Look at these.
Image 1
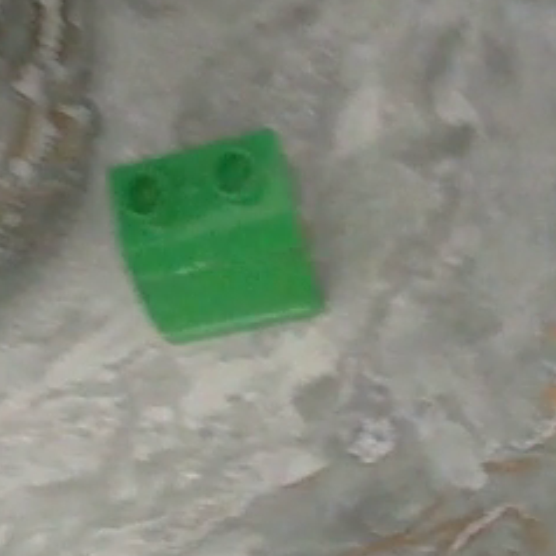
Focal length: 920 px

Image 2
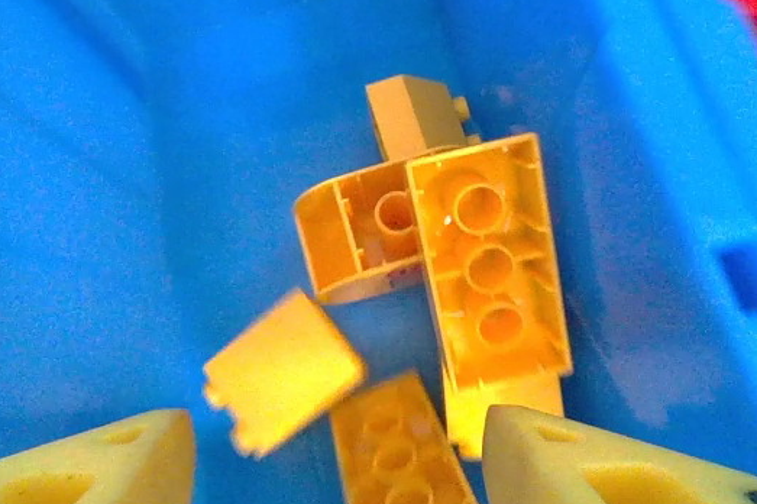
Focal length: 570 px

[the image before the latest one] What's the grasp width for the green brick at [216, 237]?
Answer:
Around 0.032m across.
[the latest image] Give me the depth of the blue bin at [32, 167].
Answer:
I'd say 0.148m.
